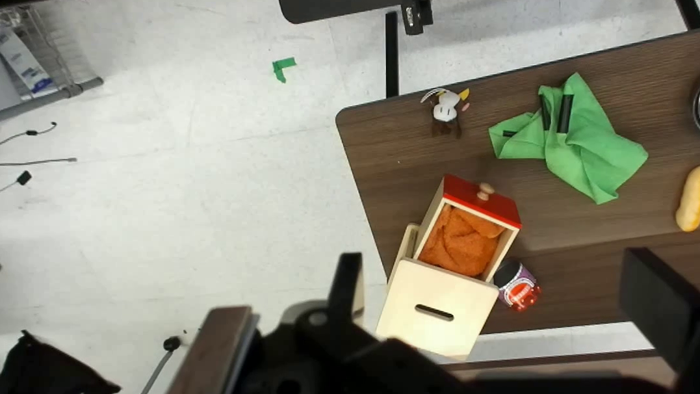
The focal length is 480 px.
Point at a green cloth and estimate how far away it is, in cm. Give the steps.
Position in the image: (593, 158)
Endpoints: (535, 112), (611, 200)
Span in pixels = √((611 − 535)² + (200 − 112)²) = 116 px
Physical span ≈ 16.5 cm
Distance = focal length × physical span / span in pixels = 480 × 16.5 / 116 = 68.3 cm
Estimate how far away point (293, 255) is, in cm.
175.9
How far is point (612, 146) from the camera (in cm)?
62.5
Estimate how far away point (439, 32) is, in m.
1.31
